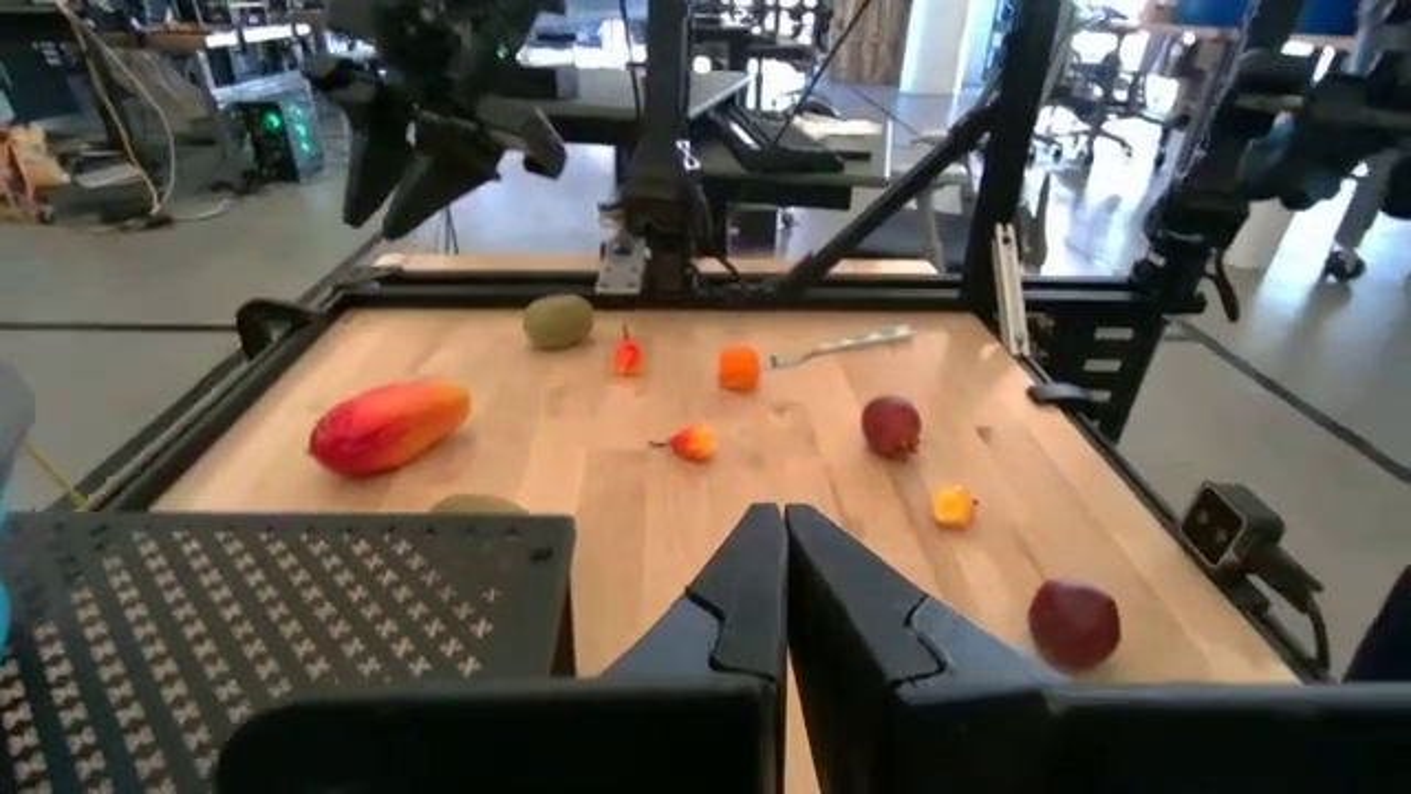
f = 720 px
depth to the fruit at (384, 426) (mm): 523
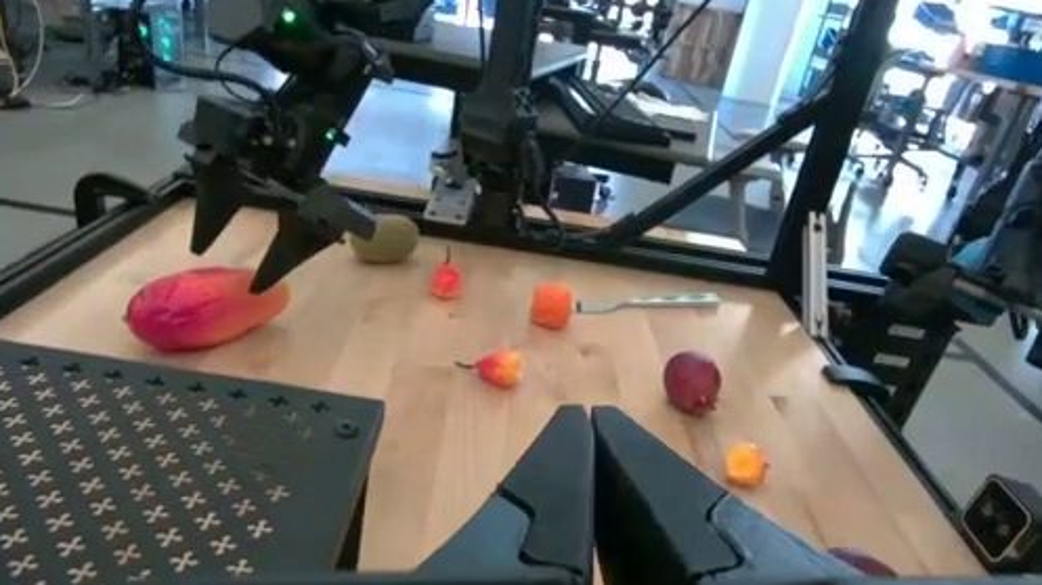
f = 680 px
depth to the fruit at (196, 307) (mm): 501
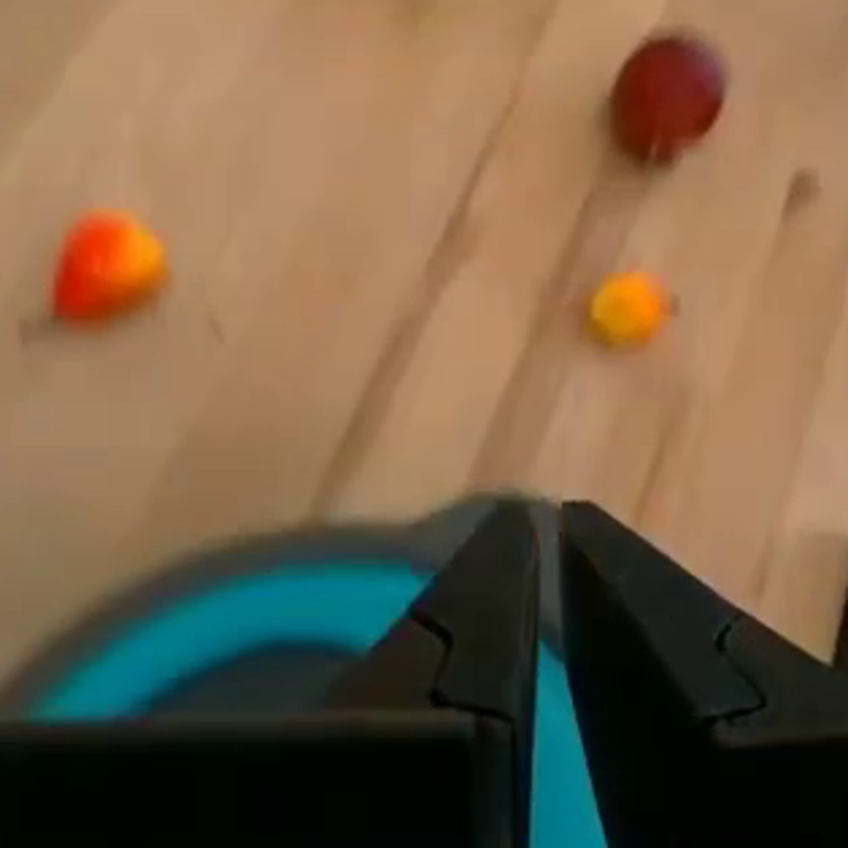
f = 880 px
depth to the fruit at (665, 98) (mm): 352
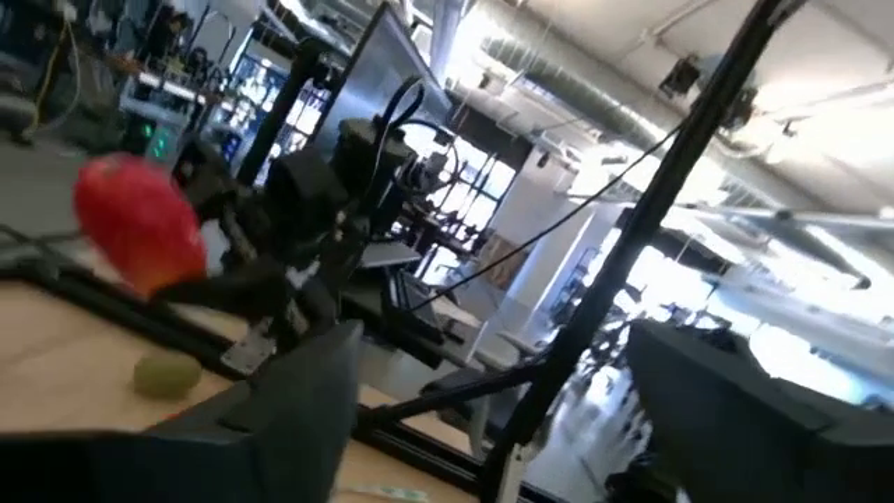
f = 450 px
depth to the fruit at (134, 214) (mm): 226
